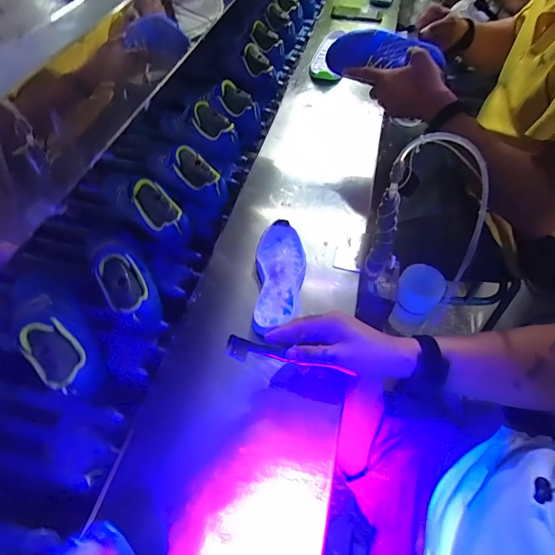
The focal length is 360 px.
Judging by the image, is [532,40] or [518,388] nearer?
[518,388]

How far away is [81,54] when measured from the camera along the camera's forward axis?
2.274 feet

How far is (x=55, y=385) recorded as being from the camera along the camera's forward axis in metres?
0.446

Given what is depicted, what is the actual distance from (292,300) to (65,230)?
45.1 centimetres

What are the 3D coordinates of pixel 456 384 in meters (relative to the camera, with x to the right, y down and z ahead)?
(0.211, 0.127, 0.429)

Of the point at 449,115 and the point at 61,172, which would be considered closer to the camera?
the point at 449,115

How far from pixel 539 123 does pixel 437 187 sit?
0.280 meters

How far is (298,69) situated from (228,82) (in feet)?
0.736

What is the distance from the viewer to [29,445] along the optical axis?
461 millimetres

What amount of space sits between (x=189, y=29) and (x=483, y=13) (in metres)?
1.041

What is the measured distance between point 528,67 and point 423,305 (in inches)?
18.24

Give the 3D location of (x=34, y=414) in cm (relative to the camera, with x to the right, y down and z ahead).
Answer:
(-32.2, 18.1, 48.2)

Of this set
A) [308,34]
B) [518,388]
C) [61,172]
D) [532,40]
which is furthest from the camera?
[308,34]

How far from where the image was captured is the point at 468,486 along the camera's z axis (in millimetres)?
439

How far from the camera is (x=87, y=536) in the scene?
288 mm

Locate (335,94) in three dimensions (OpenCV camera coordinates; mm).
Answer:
(142, -451, 895)

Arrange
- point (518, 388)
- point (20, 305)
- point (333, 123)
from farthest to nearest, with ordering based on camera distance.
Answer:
point (333, 123)
point (20, 305)
point (518, 388)

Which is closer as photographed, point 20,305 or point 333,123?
point 20,305

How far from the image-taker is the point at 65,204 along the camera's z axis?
0.704 meters

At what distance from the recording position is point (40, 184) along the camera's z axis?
2.386ft

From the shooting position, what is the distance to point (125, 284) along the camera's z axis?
1.649 feet

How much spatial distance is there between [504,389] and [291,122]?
0.838 metres

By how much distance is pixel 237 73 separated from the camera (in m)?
0.941
